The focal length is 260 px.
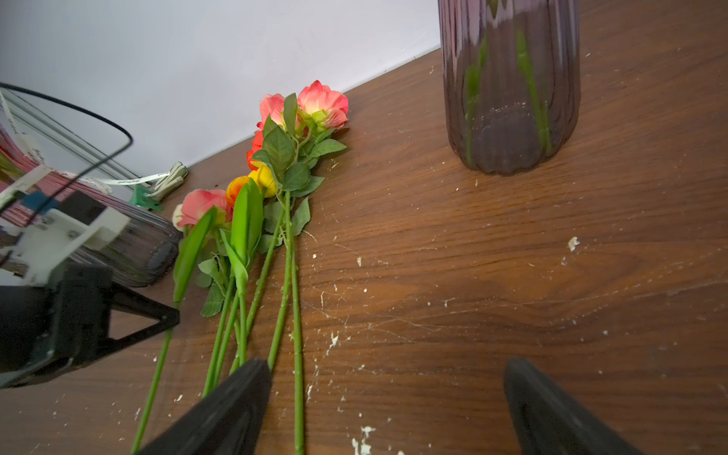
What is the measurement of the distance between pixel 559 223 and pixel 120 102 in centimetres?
82.4

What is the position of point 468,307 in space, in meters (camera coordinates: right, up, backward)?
(0.068, -0.052, -0.179)

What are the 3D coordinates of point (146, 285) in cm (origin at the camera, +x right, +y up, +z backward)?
(-34.2, -8.2, -38.7)

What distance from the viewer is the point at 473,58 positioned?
171 mm

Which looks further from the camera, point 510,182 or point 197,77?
point 197,77

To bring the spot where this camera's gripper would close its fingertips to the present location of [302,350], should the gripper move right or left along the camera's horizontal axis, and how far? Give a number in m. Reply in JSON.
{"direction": "left", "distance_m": 0.059}

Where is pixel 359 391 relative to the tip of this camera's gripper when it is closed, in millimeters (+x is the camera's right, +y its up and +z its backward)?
(-9, -57, -85)

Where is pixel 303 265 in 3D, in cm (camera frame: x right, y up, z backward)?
(-7.3, -3.8, -27.6)

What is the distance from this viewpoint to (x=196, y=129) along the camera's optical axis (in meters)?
0.598

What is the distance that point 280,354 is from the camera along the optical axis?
0.226 m

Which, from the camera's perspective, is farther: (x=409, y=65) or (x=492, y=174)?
(x=409, y=65)

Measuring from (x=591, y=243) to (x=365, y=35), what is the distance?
43.7 cm

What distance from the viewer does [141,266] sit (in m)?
0.368

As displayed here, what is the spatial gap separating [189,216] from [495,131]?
15.17 inches

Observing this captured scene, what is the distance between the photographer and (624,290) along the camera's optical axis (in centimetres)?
14.7

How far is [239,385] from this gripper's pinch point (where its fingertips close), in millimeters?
45

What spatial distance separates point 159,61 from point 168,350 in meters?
0.500

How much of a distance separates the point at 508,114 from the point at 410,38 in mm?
331

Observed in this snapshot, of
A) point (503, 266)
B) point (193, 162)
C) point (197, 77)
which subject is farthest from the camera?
point (193, 162)

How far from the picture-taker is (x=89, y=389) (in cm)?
32.5

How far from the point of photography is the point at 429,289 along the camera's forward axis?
7.83 inches

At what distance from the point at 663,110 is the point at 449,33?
0.580 feet

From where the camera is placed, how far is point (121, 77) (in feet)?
1.692

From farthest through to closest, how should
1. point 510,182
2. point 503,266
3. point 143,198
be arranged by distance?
1. point 143,198
2. point 510,182
3. point 503,266

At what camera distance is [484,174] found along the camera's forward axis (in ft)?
0.777

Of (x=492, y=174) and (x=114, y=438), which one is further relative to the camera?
(x=114, y=438)

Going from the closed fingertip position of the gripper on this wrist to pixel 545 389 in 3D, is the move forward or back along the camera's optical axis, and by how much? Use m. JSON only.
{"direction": "back", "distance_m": 0.022}
